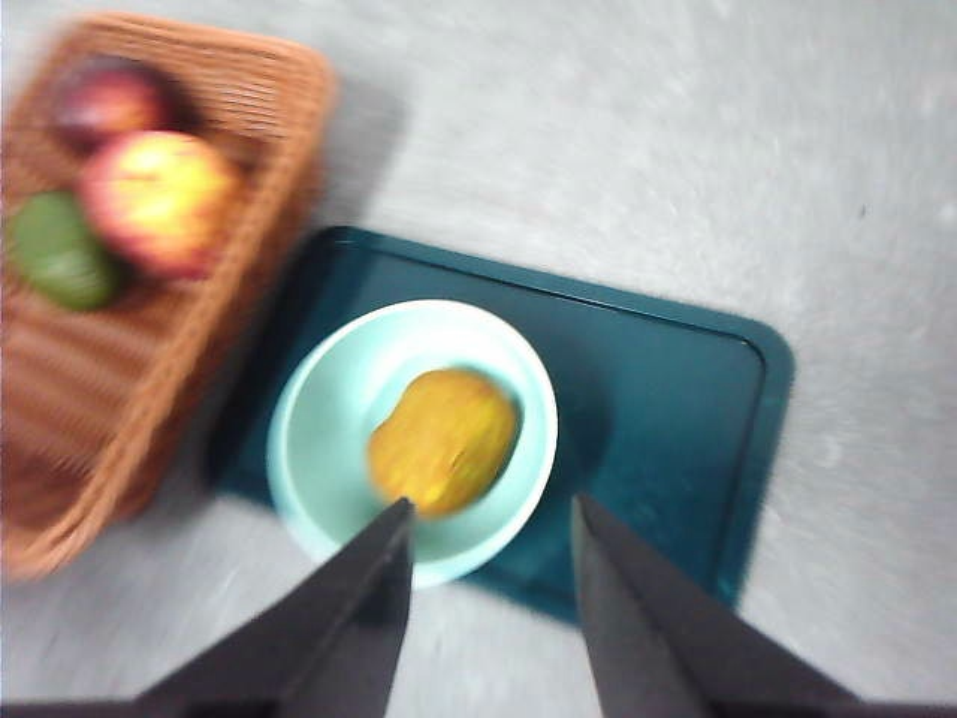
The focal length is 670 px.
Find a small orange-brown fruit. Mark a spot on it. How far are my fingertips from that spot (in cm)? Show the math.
Where the fingertips would meet: pixel (495, 519), depth ≈ 12.3 cm
Small orange-brown fruit: pixel (443, 440), depth ≈ 28.3 cm
Ahead = object depth - fingertip depth = 28.3 - 12.3 = 16.0 cm
Right of the fingertips ≈ -2.1 cm
Down from the fingertips ≈ 0.5 cm
Straight-line distance = sqrt(ahead^2 + right^2 + down^2) = sqrt(16.0^2 + (-2.1)^2 + 0.5^2) = 16.1 cm
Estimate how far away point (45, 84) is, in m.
0.385
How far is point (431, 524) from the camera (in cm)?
29.2
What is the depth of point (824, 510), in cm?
29.4
